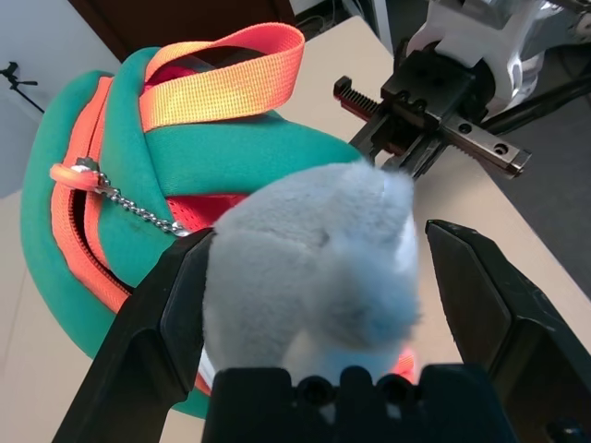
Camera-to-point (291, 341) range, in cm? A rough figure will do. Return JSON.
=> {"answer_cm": 10}
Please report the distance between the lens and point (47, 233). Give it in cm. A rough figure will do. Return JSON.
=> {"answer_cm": 14}
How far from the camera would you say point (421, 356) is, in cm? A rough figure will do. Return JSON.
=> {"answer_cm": 29}
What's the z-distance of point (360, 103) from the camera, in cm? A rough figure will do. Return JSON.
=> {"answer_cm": 23}
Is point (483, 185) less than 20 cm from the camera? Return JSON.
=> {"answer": false}
